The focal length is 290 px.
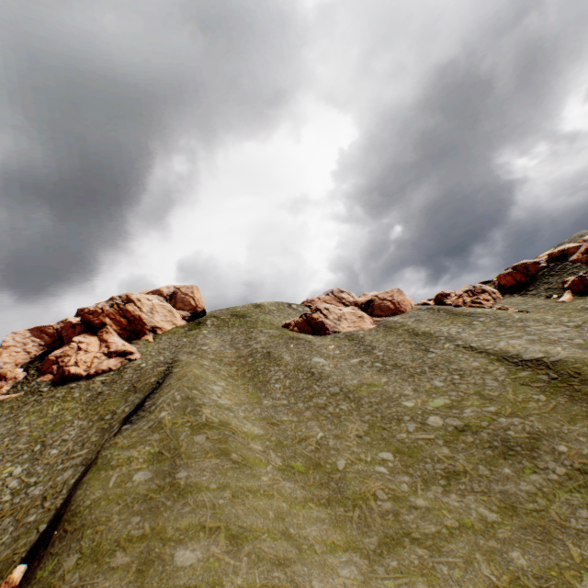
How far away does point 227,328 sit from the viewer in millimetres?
62469

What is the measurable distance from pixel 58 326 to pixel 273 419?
55.0 meters

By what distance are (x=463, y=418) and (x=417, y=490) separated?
831 centimetres

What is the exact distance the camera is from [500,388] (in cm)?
2644

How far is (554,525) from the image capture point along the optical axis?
48.8ft

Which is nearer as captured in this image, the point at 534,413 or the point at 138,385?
the point at 534,413

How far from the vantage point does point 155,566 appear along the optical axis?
1321 cm

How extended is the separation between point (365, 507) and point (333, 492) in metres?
2.19

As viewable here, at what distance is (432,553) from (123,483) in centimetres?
1845

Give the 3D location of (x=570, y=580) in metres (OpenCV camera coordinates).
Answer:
(11.76, 12.19, 12.52)

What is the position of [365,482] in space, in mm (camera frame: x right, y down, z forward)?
(4772, 12653, 19703)

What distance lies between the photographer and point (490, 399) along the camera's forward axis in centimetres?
2544

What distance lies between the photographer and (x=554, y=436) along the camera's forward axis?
1978 cm

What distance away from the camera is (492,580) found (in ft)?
42.9

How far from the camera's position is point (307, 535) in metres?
15.6

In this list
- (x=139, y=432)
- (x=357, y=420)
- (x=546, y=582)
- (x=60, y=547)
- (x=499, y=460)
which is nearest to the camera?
(x=546, y=582)

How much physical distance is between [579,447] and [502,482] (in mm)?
5563

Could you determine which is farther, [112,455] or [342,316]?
[342,316]

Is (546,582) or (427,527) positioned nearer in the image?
(546,582)

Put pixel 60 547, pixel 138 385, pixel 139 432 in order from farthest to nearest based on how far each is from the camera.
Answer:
1. pixel 138 385
2. pixel 139 432
3. pixel 60 547

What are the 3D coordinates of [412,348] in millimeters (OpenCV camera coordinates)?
(15611, 7228, 38875)

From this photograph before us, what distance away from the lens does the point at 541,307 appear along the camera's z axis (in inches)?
1778

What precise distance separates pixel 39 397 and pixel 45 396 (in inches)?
35.8
